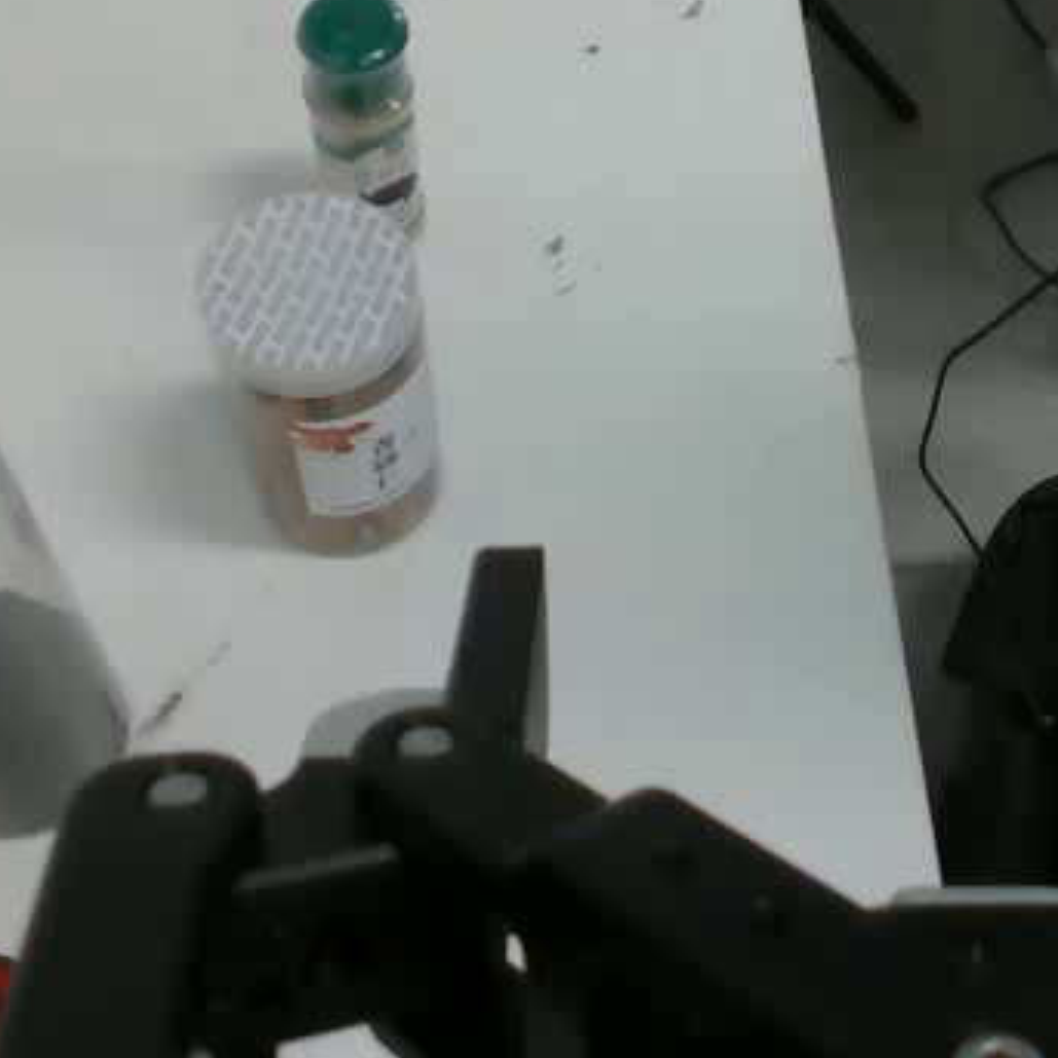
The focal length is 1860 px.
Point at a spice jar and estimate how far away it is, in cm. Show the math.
Location: (313, 309)
Endpoints: (245, 388), (423, 353)
Size in pixels = √((423 − 245)² + (388 − 353)²) = 181 px
Real size ≈ 5.2 cm
Depth = focal length × real size ÷ size in pixels = 1860 × 5.2 ÷ 181 = 53.4 cm
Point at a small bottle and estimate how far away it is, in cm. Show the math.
Location: (353, 38)
Endpoints: (309, 113), (410, 105)
Size in pixels = √((410 − 309)² + (113 − 105)²) = 101 px
Real size ≈ 3.4 cm
Depth = focal length × real size ÷ size in pixels = 1860 × 3.4 ÷ 101 = 62.6 cm
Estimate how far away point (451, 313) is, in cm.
67.6
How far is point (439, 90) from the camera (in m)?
0.73
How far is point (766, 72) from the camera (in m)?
0.74
